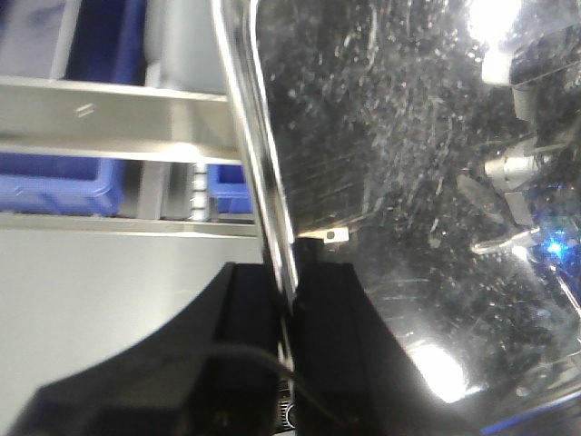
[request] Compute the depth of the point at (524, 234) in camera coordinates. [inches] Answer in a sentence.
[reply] From the lens, the point at (524, 234) is about 7.5 in away.
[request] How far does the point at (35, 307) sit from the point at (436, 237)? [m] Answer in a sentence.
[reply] A straight line from the point at (436, 237) to the point at (35, 307) would be 1.003 m long.
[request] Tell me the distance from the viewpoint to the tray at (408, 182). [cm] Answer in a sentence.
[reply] The camera is separated from the tray at (408, 182) by 16.9 cm.
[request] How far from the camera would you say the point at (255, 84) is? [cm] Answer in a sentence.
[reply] Along the camera's viewing axis, the point at (255, 84) is 14.0 cm out.
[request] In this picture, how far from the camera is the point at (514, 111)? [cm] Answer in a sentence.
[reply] The camera sees the point at (514, 111) at a depth of 17.8 cm.
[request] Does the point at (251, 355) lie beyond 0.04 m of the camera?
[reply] Yes
